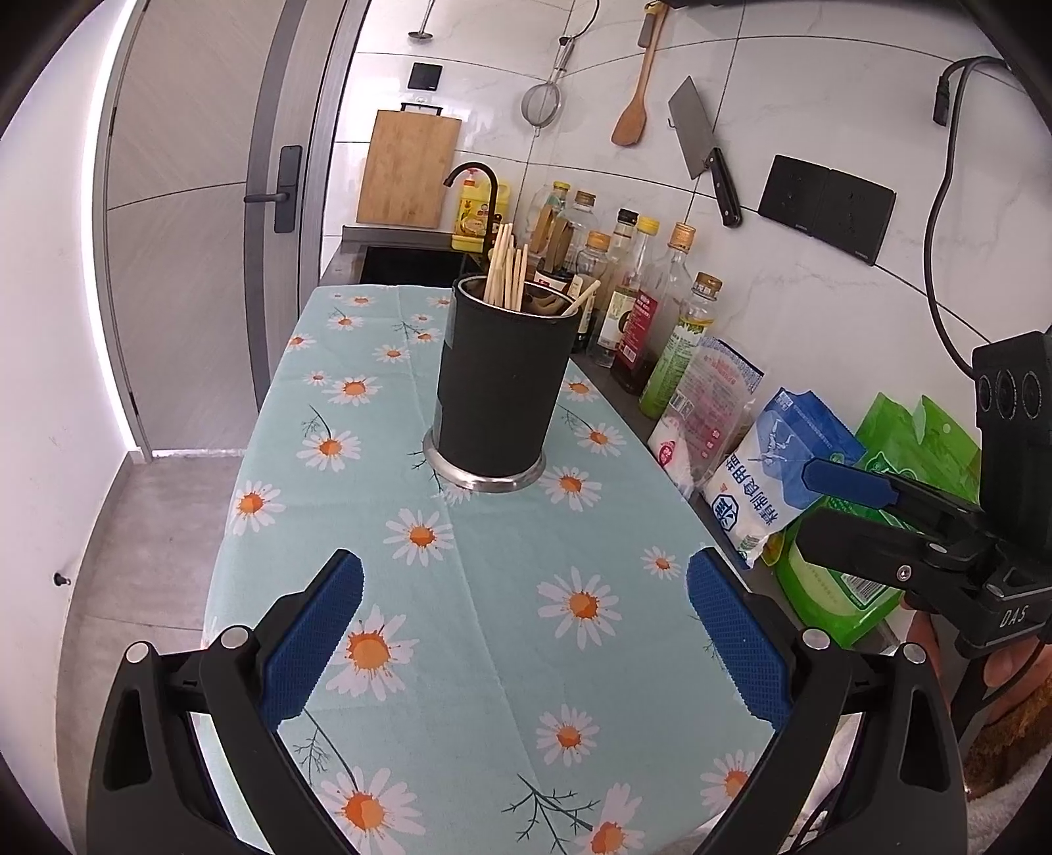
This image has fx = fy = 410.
A grasp on the dark round holder requires a jaw opening of about ten centimetres.
Of the wooden cutting board and the cleaver, the one sitting further away is the wooden cutting board.
Out of the dark round holder and the daisy-print cloth, the one further from the camera is the dark round holder.
The 3D distance between the wooden cutting board at column 411, row 146 and the dark round holder at column 502, row 369 comes to one hundred five centimetres.
